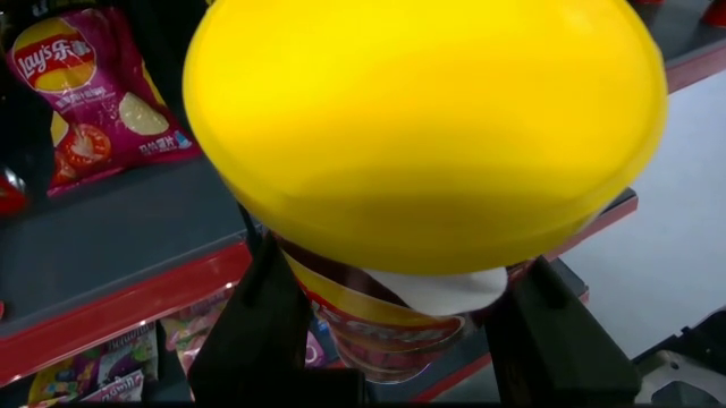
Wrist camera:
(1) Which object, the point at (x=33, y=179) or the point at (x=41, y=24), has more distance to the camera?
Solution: the point at (x=33, y=179)
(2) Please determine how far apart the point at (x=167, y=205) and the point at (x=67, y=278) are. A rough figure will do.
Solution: 10 cm
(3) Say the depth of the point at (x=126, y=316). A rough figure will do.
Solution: 32 cm
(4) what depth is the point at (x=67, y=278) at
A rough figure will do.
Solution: 32 cm
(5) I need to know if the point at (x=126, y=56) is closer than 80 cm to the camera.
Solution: yes
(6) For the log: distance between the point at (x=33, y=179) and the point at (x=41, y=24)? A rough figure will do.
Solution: 17 cm
